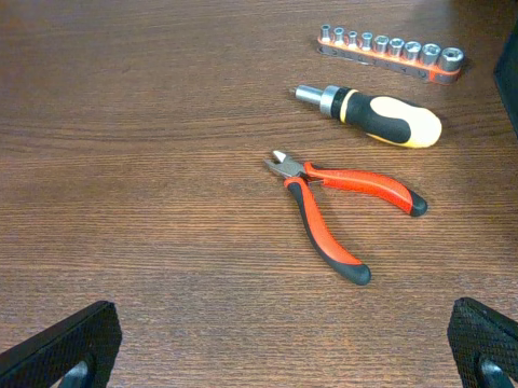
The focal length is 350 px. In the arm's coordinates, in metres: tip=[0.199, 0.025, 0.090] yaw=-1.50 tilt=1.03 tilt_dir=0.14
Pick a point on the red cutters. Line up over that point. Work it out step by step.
Red cutters: at (315, 223)
Spot straight below the gripper: (308, 366)
Offset right in the picture ≈ 0.007 m
Offset up in the picture ≈ 0.077 m
Picture right, in the arm's axes = (cos(yaw), sin(yaw)) = (cos(-1.50), sin(-1.50)) = (0.071, -0.997)
Picture up, in the arm's axes = (-sin(yaw), cos(yaw)) = (0.997, 0.071)
Move = offset right * picture right + offset up * picture up = 0.007 * (0.071, -0.997) + 0.077 * (0.997, 0.071) = (0.077, -0.002) m
Target = tip + move = (0.199, 0.025) + (0.077, -0.002) = (0.276, 0.023) m
Distance to move = sqrt(0.077^2 + (-0.002)^2) = 0.077 m
Lined up to begin with (within 0.02 m)? 0.077 >= 0.02, so no
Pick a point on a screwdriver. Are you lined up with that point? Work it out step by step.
Screwdriver: at (379, 113)
Spot straight below the gripper: (308, 366)
Offset right in the picture ≈ 0.054 m
Offset up in the picture ≈ 0.149 m
Picture right, in the arm's axes = (cos(yaw), sin(yaw)) = (cos(-1.50), sin(-1.50)) = (0.071, -0.997)
Picture up, in the arm's axes = (-sin(yaw), cos(yaw)) = (0.997, 0.071)
Move = offset right * picture right + offset up * picture up = 0.054 * (0.071, -0.997) + 0.149 * (0.997, 0.071) = (0.152, -0.043) m
Target = tip + move = (0.199, 0.025) + (0.152, -0.043) = (0.351, -0.018) m
Distance to move = sqrt(0.152^2 + (-0.043)^2) = 0.158 m
Lined up (within 0.02 m)? 0.158 >= 0.02, so no
